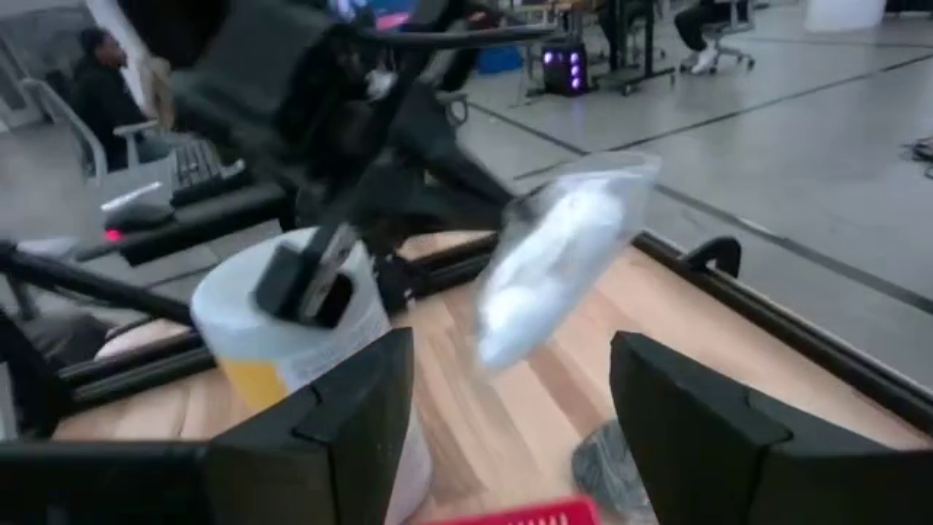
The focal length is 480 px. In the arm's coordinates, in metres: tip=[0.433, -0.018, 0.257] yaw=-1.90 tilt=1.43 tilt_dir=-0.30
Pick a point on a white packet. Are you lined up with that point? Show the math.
White packet: pixel (575, 219)
Where the gripper would land if it went straight down: below the picture
Gap right in the picture ≈ 0.029 m
Gap up in the picture ≈ 0.078 m
Picture right, in the arm's axes = (cos(yaw), sin(yaw)) = (cos(-1.90), sin(-1.90)) = (-0.323, -0.946)
Picture up, in the arm's axes = (-sin(yaw), cos(yaw)) = (0.946, -0.323)
Move = gap right * picture right + gap up * picture up = 0.029 * (-0.323, -0.946) + 0.078 * (0.946, -0.323) = (0.064, -0.053) m
Target = tip + move = (0.433, -0.018) + (0.064, -0.053) = (0.497, -0.071) m
Distance to move = sqrt(0.064^2 + (-0.053)^2) = 0.083 m
Lined up (within 0.02 m)? 0.083 >= 0.02, so no
